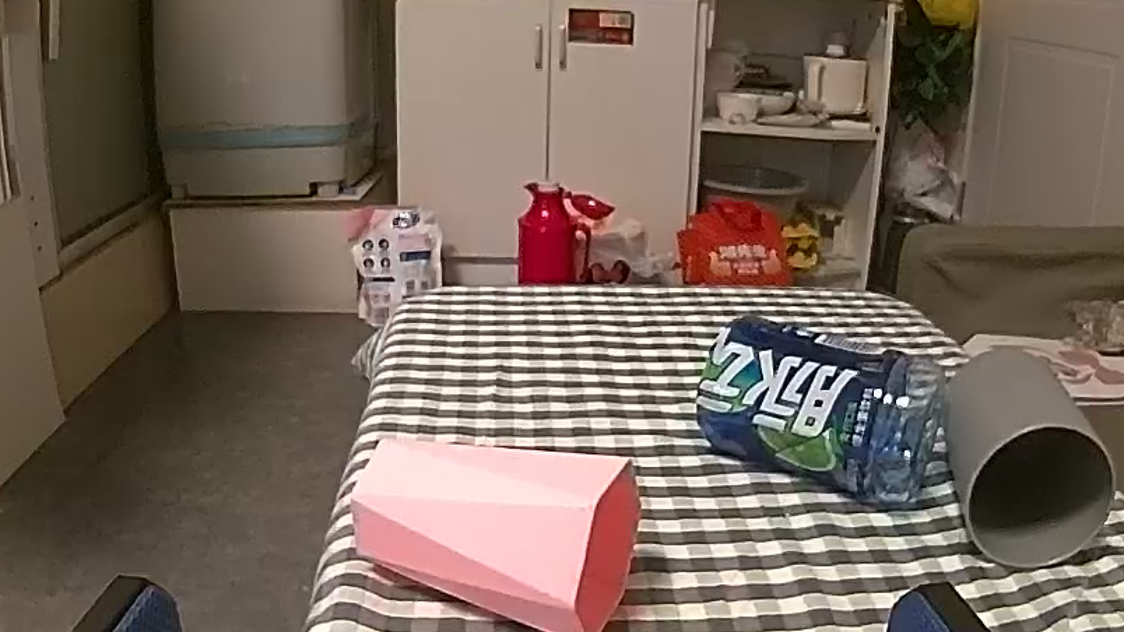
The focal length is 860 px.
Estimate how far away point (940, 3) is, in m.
1.939
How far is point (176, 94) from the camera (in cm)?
187.3
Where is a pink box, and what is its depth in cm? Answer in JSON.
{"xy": [529, 536], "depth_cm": 28.6}
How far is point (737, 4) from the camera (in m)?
2.035
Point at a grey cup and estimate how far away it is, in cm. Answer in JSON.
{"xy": [1033, 473], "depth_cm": 36.9}
